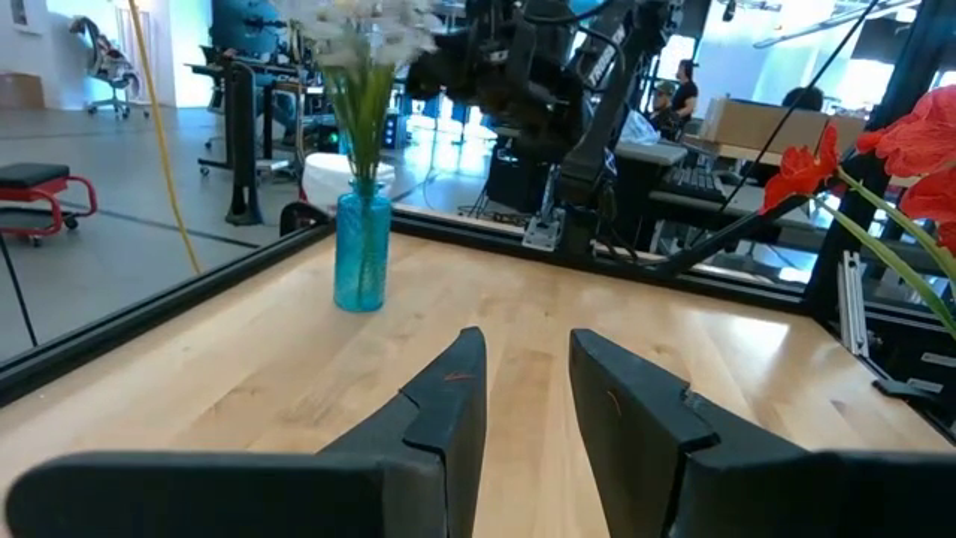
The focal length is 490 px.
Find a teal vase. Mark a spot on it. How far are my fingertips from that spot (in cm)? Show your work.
Where the fingertips would meet: pixel (526, 358), depth ≈ 11.0 cm
Teal vase: pixel (363, 215), depth ≈ 49.5 cm
Forward = object depth - fingertip depth = 49.5 - 11.0 = 38.5 cm
Right of the fingertips ≈ -13.1 cm
Down from the fingertips ≈ -7.8 cm
Distance = sqrt(forward^2 + right^2 + down^2) = sqrt(38.5^2 + (-13.1)^2 + (-7.8)^2) = 41.4 cm
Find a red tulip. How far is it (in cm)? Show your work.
Pixel: (804, 171)
Edge pixels: (786, 149), (811, 193)
Size in pixels = sqrt((811 - 786)^2 + (193 - 149)^2) = 51 px
Real size ≈ 2.3 cm
Depth = focal length * real size / size in pixels = 490 * 2.3 / 51 = 22.1 cm
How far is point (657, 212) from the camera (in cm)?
121.3
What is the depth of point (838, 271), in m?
0.67
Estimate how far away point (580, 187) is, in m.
0.69
